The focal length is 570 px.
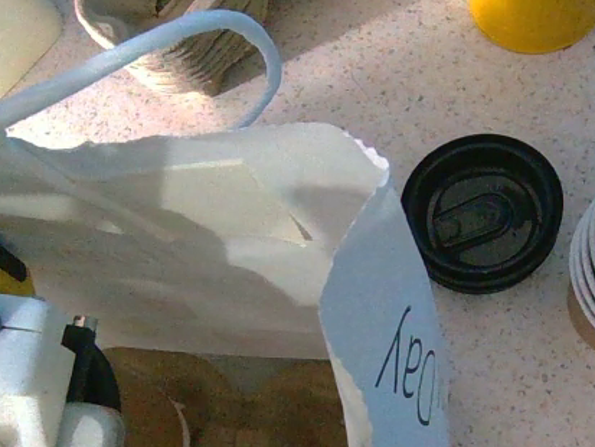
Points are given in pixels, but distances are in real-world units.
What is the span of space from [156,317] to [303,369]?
4.19 inches

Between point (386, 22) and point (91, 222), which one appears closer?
point (91, 222)

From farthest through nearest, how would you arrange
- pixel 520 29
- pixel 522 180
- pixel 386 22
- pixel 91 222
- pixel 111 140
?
pixel 111 140 > pixel 386 22 > pixel 520 29 > pixel 522 180 > pixel 91 222

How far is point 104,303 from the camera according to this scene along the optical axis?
0.24 metres

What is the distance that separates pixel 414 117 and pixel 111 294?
24.1cm

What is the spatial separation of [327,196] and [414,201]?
193 mm

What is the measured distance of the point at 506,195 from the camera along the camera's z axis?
32.2 centimetres

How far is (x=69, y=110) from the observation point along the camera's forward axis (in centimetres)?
47.3

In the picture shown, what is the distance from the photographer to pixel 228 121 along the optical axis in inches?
16.84

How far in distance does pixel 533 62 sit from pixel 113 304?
30.7 centimetres

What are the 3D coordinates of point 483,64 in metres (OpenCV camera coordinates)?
(0.128, -0.109, 0.386)

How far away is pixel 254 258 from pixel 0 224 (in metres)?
0.08

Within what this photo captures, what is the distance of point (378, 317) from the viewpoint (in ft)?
0.34

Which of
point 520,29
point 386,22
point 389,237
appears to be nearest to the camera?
point 389,237

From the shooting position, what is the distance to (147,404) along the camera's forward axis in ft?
0.93

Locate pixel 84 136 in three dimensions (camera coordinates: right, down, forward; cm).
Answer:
(-16.3, -6.6, 46.0)

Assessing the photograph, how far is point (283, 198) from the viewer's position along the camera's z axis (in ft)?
0.49

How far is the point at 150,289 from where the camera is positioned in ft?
0.72

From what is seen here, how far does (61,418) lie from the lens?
11.6 cm

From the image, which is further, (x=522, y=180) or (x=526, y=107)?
(x=526, y=107)

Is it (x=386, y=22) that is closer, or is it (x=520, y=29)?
(x=520, y=29)

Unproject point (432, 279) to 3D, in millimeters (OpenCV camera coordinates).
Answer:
(79, 32, 320)

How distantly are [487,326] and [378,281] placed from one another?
0.803 feet
